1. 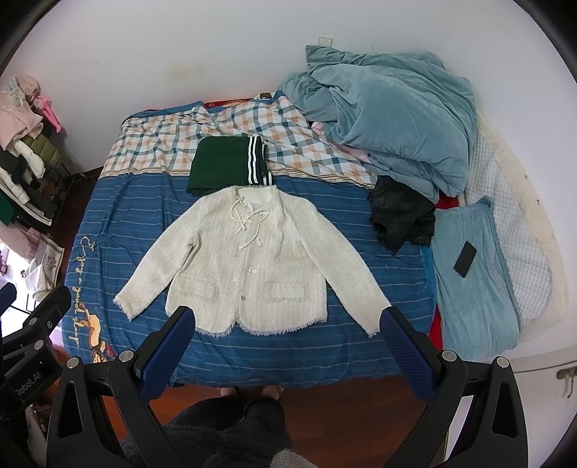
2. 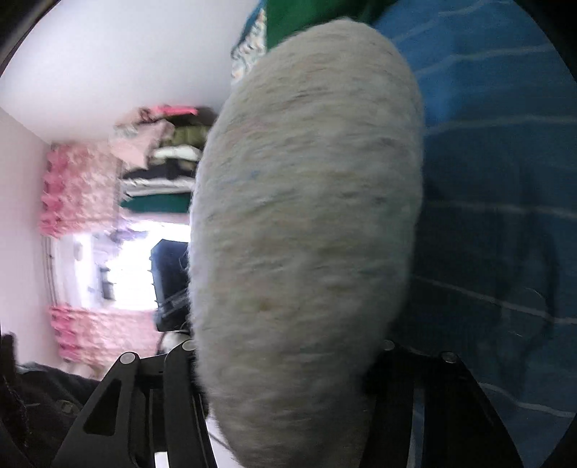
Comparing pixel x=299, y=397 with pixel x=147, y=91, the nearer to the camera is pixel x=299, y=397.
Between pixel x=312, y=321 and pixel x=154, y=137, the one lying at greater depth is pixel x=154, y=137.
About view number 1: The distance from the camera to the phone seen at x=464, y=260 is 24 inches.
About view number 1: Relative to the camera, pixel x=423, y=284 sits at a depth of 26 inches.
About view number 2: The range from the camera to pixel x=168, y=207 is 69 inches.
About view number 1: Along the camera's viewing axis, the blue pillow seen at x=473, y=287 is 23 inches out.
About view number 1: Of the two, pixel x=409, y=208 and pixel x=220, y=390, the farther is pixel x=220, y=390.
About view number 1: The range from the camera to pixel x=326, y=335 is 23 inches.
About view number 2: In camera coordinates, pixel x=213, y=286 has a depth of 3 inches.
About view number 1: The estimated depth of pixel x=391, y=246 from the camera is 27 inches.
